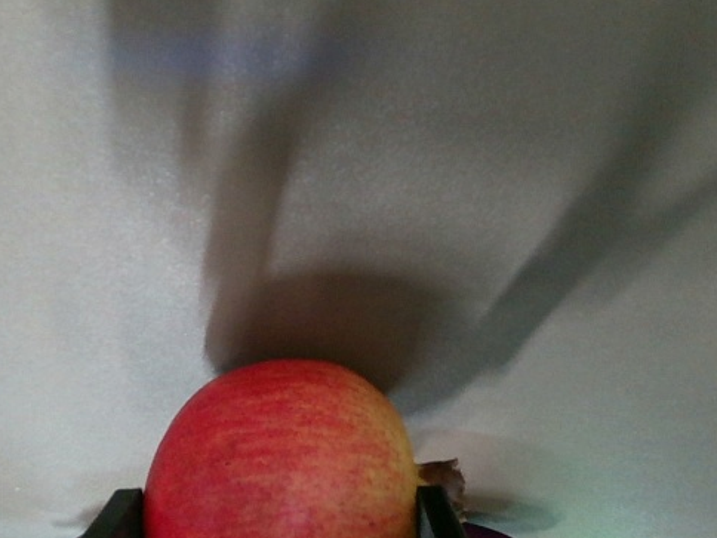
What is the distance between the camera and the point at x=394, y=214 (centimeters)? Roughly is fine. -> 13 cm
Report the point-to-point distance between the point at x=89, y=476 and the fruit at x=282, y=492. Answer in centimeters. Roughly is fine. -> 16 cm
distance camera the fruit at x=282, y=492
Answer in centimeters. Roughly is fine. -> 13 cm
